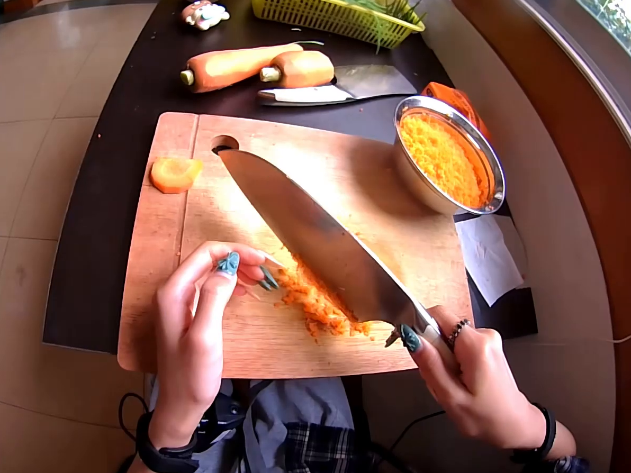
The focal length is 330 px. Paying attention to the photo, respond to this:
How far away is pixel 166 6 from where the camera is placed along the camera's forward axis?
0.431 metres

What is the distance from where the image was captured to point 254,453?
16.01 inches

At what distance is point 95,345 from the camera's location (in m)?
0.203

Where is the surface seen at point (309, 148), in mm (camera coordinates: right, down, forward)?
(-5, -94, 341)

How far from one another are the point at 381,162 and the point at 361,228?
0.318ft

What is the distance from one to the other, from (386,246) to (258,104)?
23.0 centimetres

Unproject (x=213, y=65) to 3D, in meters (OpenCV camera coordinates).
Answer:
(-0.109, -0.197, 0.321)

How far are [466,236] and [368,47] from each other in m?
0.395

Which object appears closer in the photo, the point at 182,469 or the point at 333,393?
the point at 182,469

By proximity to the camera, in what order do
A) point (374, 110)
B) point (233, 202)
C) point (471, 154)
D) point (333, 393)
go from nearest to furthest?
point (233, 202) → point (471, 154) → point (374, 110) → point (333, 393)

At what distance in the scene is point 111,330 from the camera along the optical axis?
0.207 metres

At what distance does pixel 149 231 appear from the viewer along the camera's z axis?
0.815 ft

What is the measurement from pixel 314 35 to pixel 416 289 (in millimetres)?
451

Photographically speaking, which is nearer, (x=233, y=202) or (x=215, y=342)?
(x=215, y=342)

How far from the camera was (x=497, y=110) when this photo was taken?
1.775 ft

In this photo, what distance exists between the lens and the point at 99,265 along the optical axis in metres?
0.225

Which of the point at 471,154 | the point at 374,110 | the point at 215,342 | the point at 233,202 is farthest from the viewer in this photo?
the point at 374,110

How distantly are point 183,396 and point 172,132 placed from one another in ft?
0.823

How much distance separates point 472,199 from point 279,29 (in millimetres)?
422

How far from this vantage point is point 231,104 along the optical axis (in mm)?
363

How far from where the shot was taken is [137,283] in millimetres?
228

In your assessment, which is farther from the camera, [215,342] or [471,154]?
[471,154]

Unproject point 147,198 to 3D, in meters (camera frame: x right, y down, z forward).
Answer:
(-0.147, -0.035, 0.260)
